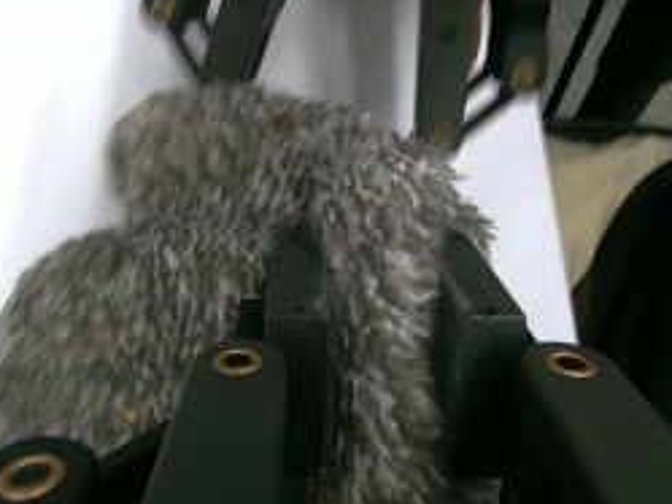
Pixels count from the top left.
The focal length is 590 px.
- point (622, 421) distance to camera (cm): 6
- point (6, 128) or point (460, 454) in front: point (460, 454)
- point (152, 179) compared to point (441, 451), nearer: point (441, 451)
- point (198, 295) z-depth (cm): 9
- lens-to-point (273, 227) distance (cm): 10
